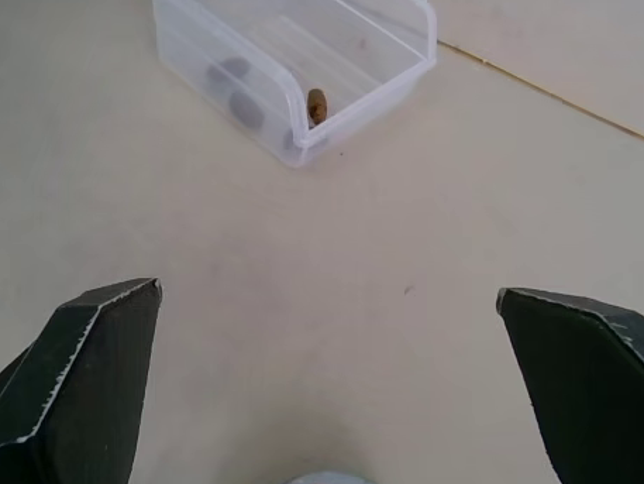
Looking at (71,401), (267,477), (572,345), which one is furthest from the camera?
(267,477)

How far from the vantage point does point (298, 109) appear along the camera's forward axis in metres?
0.220

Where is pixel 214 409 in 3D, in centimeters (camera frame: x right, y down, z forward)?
(-3.4, 5.4, 17.4)

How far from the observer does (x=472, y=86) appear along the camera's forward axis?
1.034 ft

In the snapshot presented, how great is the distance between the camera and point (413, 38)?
0.276 meters

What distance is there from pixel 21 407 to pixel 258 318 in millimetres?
141

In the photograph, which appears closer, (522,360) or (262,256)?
(522,360)

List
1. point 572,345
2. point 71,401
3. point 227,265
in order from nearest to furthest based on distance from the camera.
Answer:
point 71,401
point 572,345
point 227,265

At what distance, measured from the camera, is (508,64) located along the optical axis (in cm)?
33.5

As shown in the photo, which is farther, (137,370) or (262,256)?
(262,256)

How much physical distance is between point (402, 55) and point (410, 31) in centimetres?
1.2

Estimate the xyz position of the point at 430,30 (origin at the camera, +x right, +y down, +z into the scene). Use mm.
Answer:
(52, -102, 272)

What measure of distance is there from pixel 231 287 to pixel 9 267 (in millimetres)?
77

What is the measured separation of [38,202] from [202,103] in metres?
0.089

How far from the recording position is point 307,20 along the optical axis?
304 millimetres

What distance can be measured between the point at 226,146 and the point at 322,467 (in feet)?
0.460

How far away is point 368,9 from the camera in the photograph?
0.286 meters

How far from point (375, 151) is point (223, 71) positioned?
79 mm

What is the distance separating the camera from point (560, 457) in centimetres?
8.6

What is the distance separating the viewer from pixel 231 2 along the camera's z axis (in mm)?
279

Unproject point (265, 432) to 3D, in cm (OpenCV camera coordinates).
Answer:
(-1.8, 6.0, 17.4)

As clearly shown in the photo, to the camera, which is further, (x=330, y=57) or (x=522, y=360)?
(x=330, y=57)

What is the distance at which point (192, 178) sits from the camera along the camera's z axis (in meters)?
0.228
